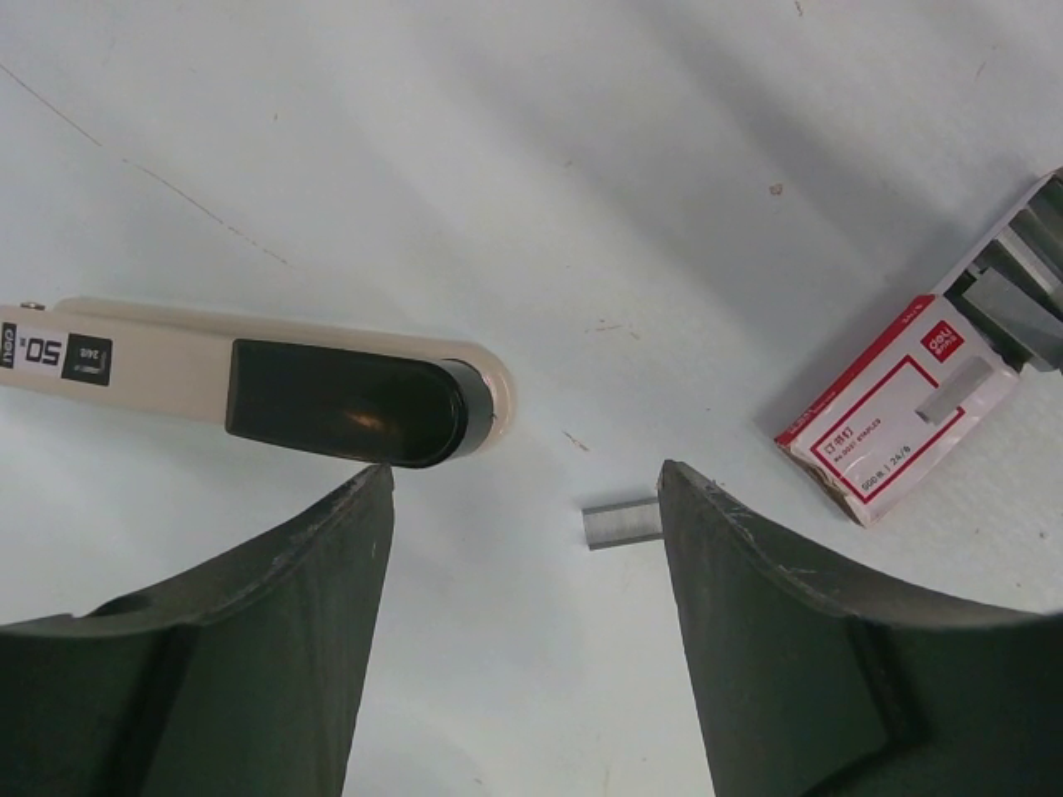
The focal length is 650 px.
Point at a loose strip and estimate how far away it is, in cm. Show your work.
Pixel: (620, 525)
Endpoints: (618, 502), (625, 543)
Apparent size = √((625 − 618)² + (543 − 502)²) = 42 px
Actual size ≈ 1.5 cm
Depth = focal length × actual size ÷ apparent size = 650 × 1.5 ÷ 42 = 23.2 cm
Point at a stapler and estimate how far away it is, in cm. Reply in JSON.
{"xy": [249, 382], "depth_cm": 17.1}
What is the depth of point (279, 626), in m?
0.084
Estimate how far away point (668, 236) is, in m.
0.215
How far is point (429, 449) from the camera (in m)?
0.164
